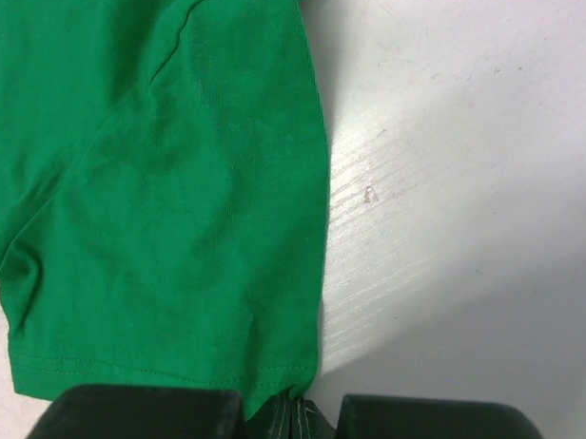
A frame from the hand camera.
Q: Checking: how far is the spot at pixel (126,24) from my camera right now?
A. 22.5 cm
B. 14.2 cm
C. 35.5 cm
A: B. 14.2 cm
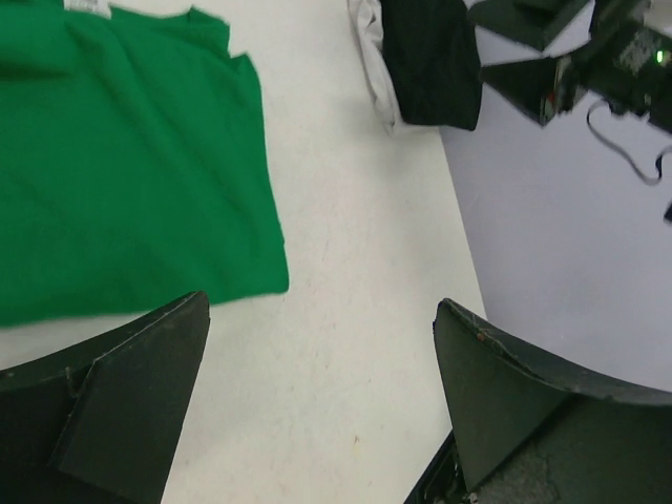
Q: Checking: how far is the spot at pixel (194,168) from my camera right now?
A. 27.3 cm
B. 16.1 cm
A: A. 27.3 cm
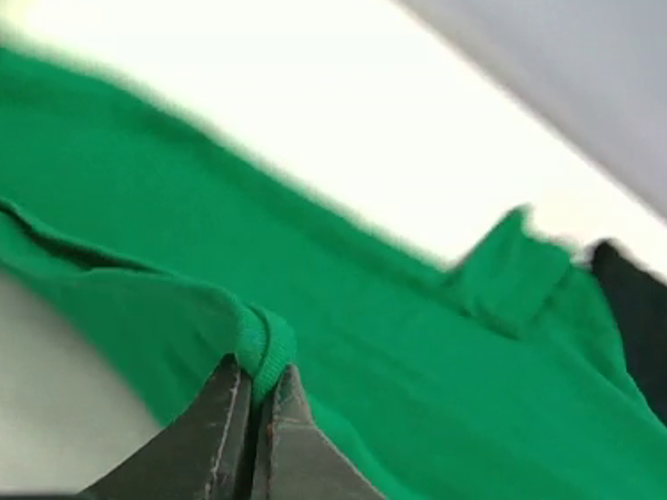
Q: Checking: how far is the spot at pixel (660,237) from my camera right now?
A. 86.8 cm
B. 48.6 cm
C. 27.2 cm
D. 15.3 cm
A: A. 86.8 cm
